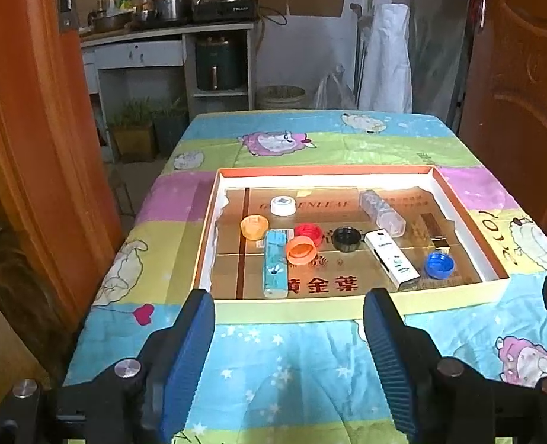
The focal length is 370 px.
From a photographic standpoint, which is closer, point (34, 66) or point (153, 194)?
point (34, 66)

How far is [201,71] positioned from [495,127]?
143.1cm

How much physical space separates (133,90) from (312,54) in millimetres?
1114

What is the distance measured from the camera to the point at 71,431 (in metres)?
0.067

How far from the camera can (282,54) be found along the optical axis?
2064mm

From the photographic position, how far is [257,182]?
1.593ft

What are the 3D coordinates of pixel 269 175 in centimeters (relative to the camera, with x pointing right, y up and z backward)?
(-0.6, 6.1, -48.1)

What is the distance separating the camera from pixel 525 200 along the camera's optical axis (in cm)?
78.5

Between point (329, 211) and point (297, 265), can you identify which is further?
point (329, 211)

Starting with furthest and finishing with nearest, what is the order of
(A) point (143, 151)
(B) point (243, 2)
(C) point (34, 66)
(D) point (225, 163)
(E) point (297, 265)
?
(A) point (143, 151), (B) point (243, 2), (D) point (225, 163), (E) point (297, 265), (C) point (34, 66)

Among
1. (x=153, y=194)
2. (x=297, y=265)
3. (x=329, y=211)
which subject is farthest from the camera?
(x=153, y=194)

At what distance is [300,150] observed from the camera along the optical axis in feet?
1.948

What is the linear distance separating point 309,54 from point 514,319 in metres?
2.095

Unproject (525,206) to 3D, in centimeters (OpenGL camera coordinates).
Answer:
(65.9, 3.3, -79.1)

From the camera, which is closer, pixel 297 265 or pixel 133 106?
pixel 297 265

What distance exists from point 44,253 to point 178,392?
0.265 metres

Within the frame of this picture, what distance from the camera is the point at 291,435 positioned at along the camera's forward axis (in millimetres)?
230

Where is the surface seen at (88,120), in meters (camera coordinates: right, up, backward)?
(-0.190, 0.101, -0.328)

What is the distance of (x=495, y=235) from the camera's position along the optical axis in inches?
15.66

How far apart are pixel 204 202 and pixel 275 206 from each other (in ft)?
0.331

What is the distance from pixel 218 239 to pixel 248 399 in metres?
0.190

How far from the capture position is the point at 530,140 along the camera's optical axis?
0.747 metres

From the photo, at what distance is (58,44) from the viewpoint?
0.815 ft
